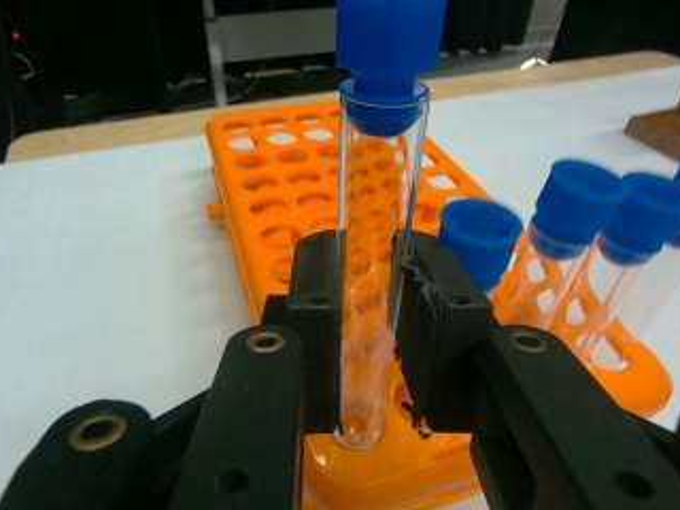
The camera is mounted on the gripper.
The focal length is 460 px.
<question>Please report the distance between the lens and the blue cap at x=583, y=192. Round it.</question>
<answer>roughly 9 centimetres</answer>
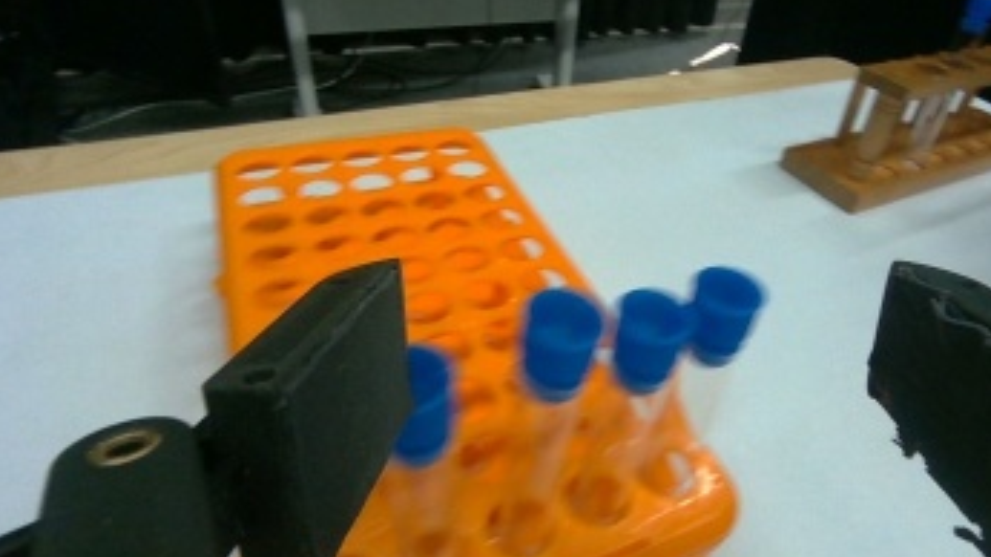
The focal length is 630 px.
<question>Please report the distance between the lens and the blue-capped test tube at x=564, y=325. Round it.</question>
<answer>roughly 12 centimetres</answer>
